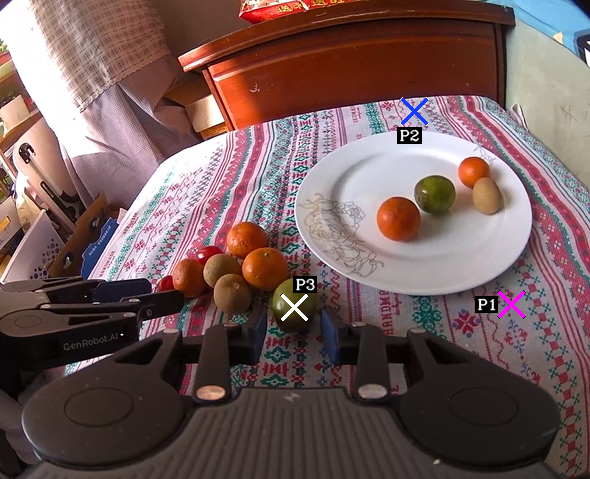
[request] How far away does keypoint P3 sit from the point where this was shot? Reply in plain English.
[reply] Along the camera's viewing axis, keypoint P3 is 6.0 inches out.
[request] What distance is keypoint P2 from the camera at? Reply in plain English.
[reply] From the lens, keypoint P2 is about 12.1 inches away.
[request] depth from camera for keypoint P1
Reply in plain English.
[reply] Keypoint P1 has a depth from the camera of 5.0 inches.
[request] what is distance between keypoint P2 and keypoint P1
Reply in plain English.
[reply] As the crow flies, keypoint P2 to keypoint P1 is 11.1 inches.
